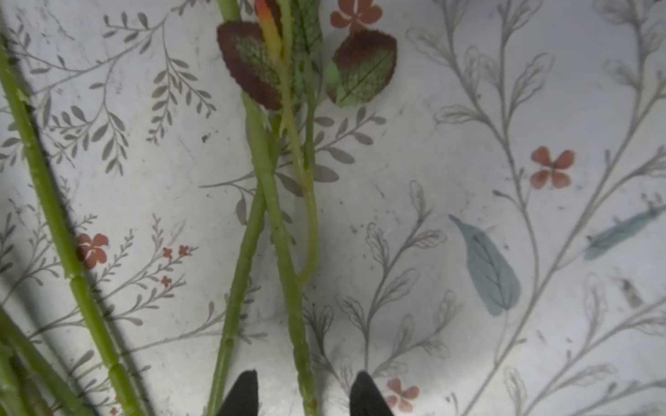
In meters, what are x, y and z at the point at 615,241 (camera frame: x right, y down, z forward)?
(0.089, 0.010, 0.106)

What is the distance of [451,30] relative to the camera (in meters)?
0.105

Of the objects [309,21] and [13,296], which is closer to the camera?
[309,21]

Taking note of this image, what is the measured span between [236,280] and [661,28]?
0.505 ft

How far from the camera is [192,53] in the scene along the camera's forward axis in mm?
108

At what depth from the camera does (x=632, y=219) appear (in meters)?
0.105

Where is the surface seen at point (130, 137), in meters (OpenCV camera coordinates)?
(-0.077, -0.025, 0.109)

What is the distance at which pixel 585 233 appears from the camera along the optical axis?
0.348 feet

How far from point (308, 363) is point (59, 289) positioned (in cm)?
10.3

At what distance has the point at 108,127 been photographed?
0.110 m

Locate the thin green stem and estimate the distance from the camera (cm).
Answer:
(294, 308), 10.8 cm

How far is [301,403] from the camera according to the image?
111mm

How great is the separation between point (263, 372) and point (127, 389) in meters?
0.053

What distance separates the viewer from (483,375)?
109 mm

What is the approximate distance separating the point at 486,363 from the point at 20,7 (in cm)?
21.2

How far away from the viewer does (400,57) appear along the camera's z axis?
0.347 ft
